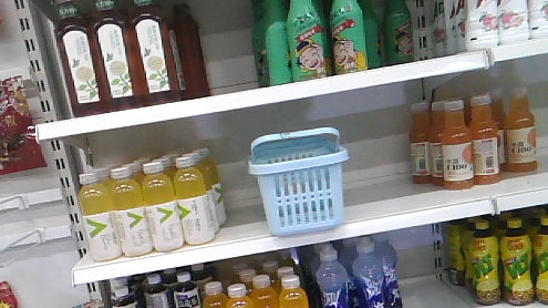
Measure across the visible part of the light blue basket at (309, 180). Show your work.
Physical span ~ 16.2 cm
Opposite edges: (259, 187), (341, 176)
Apparent span = sqrt((341 - 259)**2 + (187 - 176)**2) = 83 px
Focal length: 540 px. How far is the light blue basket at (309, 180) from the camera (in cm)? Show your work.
Depth = focal length * physical span / apparent span = 540 * 16.2 / 83 = 105.4 cm
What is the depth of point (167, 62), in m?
1.089
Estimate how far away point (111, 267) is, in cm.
111.8
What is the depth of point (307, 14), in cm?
103.8
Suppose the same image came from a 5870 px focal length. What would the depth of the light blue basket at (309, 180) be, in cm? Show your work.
Depth = focal length * physical span / apparent span = 5870 * 16.2 / 83 = 1145.7 cm
